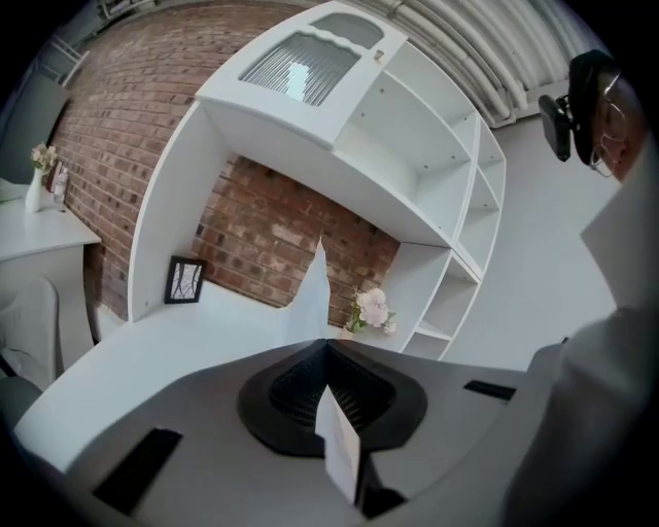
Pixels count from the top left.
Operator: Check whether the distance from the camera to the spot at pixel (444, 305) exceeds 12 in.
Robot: yes
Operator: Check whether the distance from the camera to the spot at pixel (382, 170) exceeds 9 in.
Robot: yes
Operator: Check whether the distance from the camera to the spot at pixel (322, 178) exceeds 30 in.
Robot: no
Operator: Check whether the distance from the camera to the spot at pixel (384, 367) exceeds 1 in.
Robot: yes
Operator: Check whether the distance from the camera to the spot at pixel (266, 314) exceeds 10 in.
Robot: yes
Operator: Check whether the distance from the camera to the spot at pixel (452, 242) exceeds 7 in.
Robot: yes
